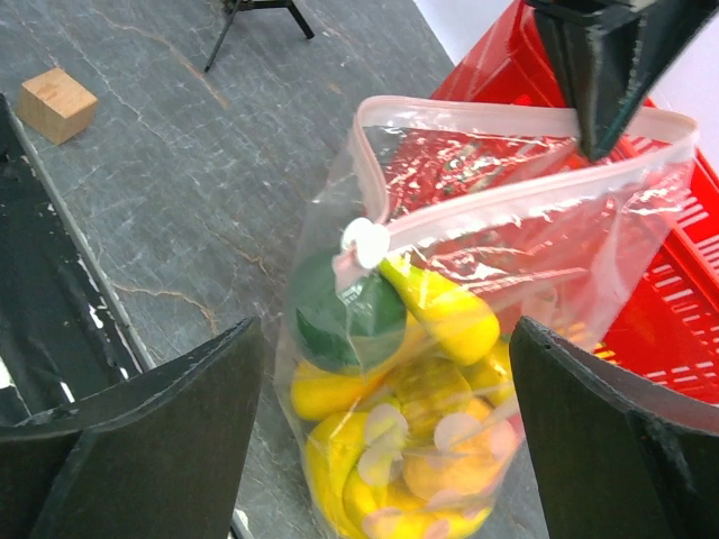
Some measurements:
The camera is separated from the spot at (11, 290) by 27.6 cm.
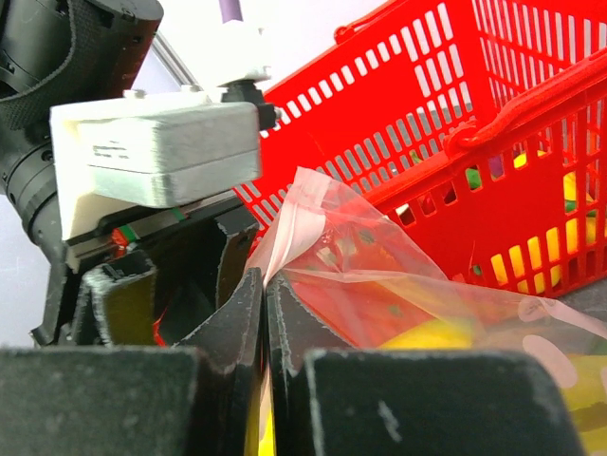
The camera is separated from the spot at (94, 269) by 13.0 cm.
